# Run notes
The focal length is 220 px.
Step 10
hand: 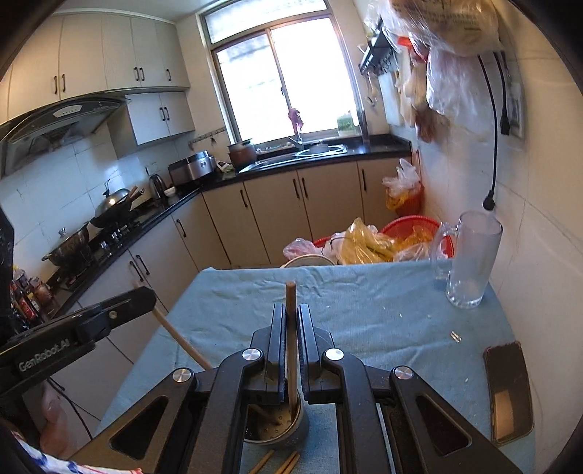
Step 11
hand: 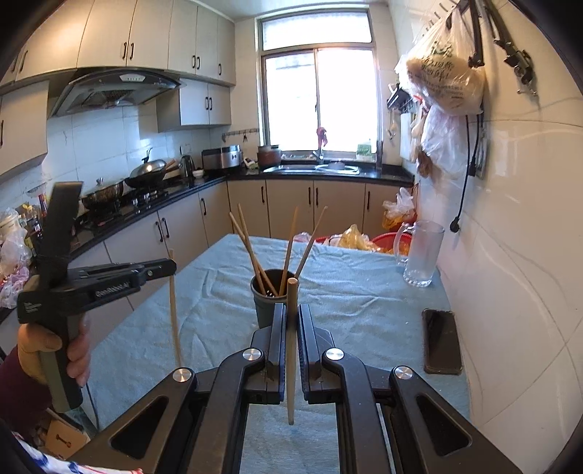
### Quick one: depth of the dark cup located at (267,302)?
0.345 m.

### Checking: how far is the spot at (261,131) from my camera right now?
1.984 m.

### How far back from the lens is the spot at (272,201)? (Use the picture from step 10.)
1.437 m.

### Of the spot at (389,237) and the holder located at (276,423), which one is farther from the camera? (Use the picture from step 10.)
The spot at (389,237).

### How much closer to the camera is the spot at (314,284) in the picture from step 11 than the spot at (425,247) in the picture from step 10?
0.159 m.

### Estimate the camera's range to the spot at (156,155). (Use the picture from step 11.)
1.539 m.

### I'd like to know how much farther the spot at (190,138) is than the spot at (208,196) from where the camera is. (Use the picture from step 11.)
0.313 m.

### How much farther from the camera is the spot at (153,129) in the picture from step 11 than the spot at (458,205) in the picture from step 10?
0.822 m.

